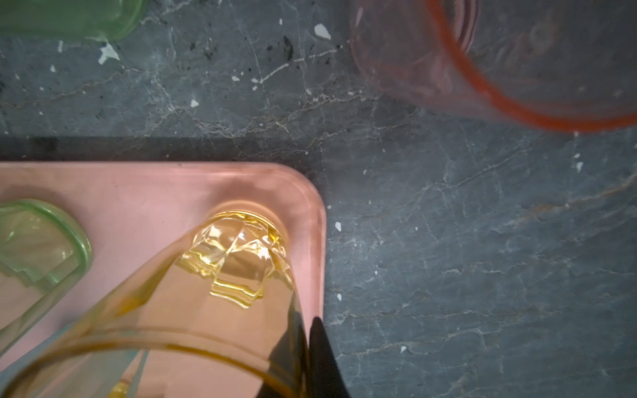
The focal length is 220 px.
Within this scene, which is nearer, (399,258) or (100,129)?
(100,129)

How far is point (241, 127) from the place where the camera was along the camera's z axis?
129 millimetres

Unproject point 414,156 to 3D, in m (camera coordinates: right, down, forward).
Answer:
(0.068, -0.024, 0.137)

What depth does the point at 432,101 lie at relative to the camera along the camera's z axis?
0.13m

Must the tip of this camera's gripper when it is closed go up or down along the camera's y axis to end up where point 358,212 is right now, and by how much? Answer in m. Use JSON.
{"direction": "up", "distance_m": 0.042}

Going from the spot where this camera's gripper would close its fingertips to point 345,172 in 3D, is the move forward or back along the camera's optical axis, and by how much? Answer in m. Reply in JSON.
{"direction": "forward", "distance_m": 0.045}

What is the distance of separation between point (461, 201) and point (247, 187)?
0.461ft

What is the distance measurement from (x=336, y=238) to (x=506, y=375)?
216 mm

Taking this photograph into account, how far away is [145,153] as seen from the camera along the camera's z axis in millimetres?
132

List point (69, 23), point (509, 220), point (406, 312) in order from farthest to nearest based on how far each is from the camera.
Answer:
point (406, 312), point (509, 220), point (69, 23)

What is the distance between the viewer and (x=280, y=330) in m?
0.08

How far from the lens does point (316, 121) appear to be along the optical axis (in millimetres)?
129

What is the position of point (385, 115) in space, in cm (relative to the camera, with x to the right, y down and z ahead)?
(4.7, -4.5, 12.9)

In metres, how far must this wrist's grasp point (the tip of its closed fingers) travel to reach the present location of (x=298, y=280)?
0.07

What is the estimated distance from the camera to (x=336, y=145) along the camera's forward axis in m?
0.13

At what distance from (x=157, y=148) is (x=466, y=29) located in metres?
0.18

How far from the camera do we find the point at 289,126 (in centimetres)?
13.0

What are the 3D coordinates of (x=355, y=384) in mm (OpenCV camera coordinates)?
(48, 161, 206)

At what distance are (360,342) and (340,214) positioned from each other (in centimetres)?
11.3

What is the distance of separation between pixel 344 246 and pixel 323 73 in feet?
0.34

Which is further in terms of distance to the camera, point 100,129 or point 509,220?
point 509,220

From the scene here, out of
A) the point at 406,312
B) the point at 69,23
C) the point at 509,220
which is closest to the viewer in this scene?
the point at 69,23

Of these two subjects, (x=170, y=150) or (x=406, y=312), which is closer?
(x=170, y=150)

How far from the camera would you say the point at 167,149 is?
13.2 centimetres

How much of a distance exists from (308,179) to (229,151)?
0.05 m

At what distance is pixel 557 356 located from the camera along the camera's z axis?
0.656ft

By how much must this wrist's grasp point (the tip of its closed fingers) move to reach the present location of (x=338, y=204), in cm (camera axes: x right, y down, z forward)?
(2.4, -4.7, 5.2)
